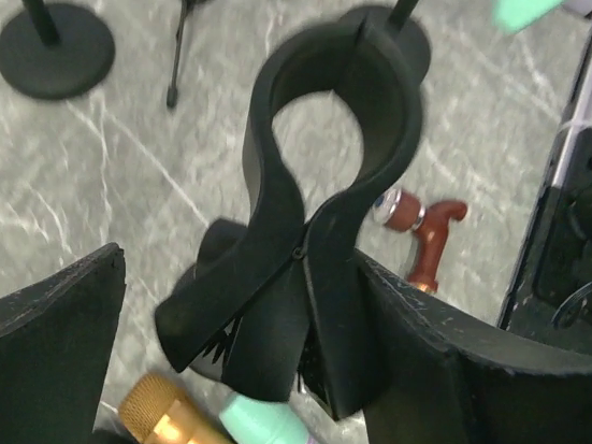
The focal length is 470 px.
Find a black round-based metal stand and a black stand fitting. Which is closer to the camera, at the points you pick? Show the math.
Black round-based metal stand: pixel (409, 37), depth ≈ 48.5 cm
Black stand fitting: pixel (55, 41), depth ≈ 43.0 cm
Comparison: 43.0 < 48.5
Closer: black stand fitting
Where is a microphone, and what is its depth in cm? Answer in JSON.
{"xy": [163, 418], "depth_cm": 32.4}
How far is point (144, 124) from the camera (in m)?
0.439
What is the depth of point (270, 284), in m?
0.107
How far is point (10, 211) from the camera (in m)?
0.401
